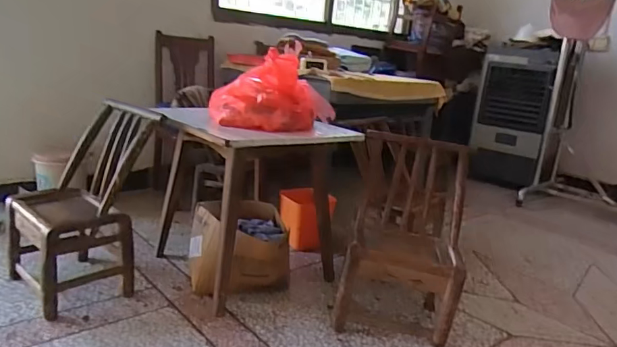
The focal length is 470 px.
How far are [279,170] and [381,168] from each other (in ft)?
2.92

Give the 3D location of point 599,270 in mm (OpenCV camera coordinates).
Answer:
(1439, 479, 2339)

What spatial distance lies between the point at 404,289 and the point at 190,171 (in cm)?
119.1

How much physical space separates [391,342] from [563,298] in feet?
3.16

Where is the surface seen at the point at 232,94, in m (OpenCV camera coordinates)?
(-0.273, -0.283, 1.690)

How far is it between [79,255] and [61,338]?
1.836 feet

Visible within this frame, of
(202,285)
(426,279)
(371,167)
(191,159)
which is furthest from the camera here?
(191,159)

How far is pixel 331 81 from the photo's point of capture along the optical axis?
7.515 feet

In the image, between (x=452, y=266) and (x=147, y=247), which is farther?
(x=147, y=247)

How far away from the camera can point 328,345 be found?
1520 mm

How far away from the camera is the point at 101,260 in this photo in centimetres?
201.0

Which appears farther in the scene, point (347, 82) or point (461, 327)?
point (347, 82)

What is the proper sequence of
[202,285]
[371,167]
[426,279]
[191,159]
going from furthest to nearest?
[191,159] > [371,167] > [202,285] > [426,279]

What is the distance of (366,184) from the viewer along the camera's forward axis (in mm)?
2068

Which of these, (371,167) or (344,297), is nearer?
(344,297)

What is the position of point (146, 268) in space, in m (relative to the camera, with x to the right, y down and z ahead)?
(-0.654, 0.383, 1.900)

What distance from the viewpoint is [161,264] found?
76.59 inches

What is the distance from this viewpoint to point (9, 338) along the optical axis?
1.45m

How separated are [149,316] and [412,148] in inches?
44.99

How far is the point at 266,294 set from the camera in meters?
1.78

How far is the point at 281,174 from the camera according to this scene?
2.93 m

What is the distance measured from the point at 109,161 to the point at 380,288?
1.18 m

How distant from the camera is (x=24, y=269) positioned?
1792 mm
